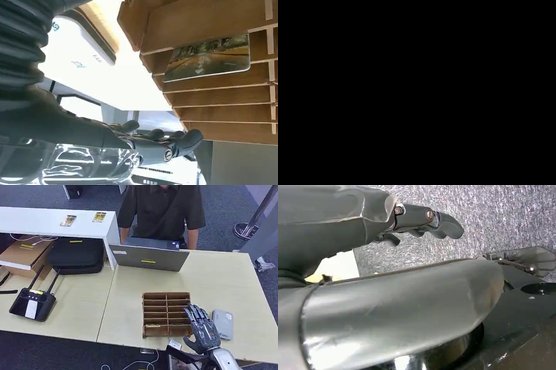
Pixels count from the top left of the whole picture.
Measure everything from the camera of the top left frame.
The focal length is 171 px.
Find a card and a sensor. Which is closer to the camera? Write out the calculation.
Card: at (206, 56), depth ≈ 10.7 cm
Sensor: at (80, 54), depth ≈ 27.2 cm
Depths: 10.7 < 27.2
Closer to the camera: card
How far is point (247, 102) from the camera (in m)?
0.153
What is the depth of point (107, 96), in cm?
59.0
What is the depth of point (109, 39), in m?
0.268
